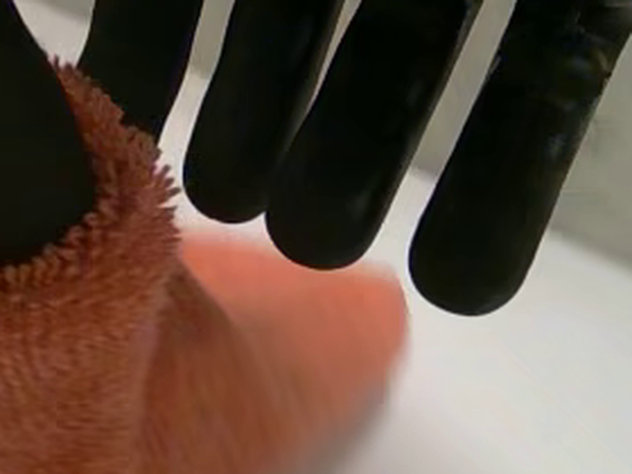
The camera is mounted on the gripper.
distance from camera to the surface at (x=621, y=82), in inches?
approximately 24 in
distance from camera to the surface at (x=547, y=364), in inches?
approximately 18 in
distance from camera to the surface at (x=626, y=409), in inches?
approximately 17 in
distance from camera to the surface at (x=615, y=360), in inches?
approximately 19 in
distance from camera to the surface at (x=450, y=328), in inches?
approximately 18 in
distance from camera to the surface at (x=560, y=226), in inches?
approximately 25 in
